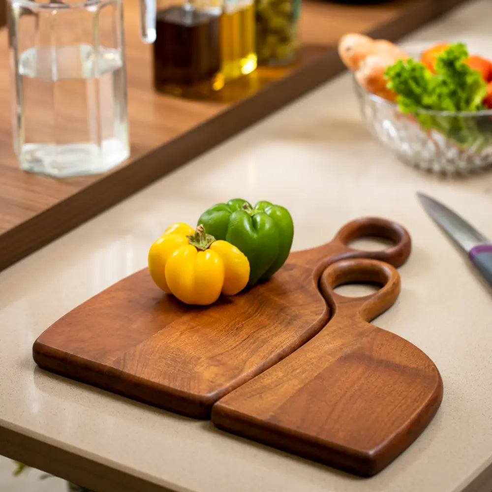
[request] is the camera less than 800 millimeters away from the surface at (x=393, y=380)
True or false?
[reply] False
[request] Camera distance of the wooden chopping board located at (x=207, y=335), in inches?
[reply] Looks like 44.1 inches.
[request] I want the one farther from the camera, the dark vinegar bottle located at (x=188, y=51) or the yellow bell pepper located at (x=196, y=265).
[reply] I'd go with the dark vinegar bottle.
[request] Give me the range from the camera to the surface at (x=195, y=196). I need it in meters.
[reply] About 1.401 meters from the camera.
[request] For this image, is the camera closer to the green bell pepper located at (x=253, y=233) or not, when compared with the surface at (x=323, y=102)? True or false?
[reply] True
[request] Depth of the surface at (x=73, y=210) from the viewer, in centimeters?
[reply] The camera is 132.4 centimeters from the surface at (x=73, y=210).
